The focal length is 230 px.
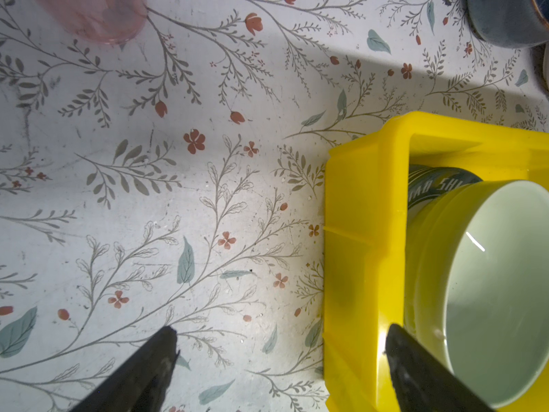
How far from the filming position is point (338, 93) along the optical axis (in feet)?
0.733

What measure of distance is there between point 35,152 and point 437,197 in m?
0.297

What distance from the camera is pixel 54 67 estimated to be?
154 millimetres

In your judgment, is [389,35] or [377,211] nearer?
[377,211]

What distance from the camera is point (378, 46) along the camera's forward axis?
236 mm

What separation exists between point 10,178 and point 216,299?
0.156m

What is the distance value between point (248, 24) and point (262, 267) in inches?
7.61

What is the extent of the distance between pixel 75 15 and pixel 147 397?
0.213 meters

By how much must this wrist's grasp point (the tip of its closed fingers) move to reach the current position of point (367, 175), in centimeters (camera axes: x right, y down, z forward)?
(6.1, -7.0, 6.0)

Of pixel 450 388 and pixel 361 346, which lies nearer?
pixel 450 388

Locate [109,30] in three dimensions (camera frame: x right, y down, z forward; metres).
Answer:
(-0.113, -0.113, 0.162)

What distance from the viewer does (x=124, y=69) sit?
16.6cm

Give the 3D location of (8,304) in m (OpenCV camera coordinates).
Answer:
(-0.173, 0.060, 0.153)

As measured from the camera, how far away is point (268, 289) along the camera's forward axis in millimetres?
212

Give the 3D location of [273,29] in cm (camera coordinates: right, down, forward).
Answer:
(-0.1, -14.2, 19.9)

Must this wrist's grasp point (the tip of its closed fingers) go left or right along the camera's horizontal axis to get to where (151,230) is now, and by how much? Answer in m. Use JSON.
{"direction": "left", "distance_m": 0.095}

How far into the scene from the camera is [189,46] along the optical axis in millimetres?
179

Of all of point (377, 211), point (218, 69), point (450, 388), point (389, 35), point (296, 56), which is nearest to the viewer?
point (450, 388)

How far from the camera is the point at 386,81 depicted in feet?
0.794

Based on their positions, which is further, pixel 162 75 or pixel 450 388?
pixel 162 75

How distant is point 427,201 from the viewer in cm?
19.7

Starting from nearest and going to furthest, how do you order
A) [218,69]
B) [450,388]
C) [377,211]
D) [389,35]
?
[450,388] < [377,211] < [218,69] < [389,35]

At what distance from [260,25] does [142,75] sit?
0.337 feet

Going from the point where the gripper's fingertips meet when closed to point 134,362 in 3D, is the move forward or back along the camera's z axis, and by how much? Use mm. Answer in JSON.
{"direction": "back", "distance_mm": 20}

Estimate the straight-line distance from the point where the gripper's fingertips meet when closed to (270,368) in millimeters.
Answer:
154

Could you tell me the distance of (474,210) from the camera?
0.146 metres

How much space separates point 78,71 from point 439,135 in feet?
0.774
